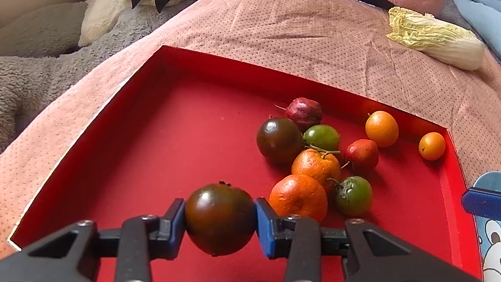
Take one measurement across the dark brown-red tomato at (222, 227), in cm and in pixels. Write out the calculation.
Actual span ≈ 3.6 cm
Endpoints: (215, 183), (227, 255)
Span in pixels = √((227 − 215)² + (255 − 183)²) = 73 px
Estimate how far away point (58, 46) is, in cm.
79.0
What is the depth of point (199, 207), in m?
0.130
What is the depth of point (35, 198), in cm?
15.6
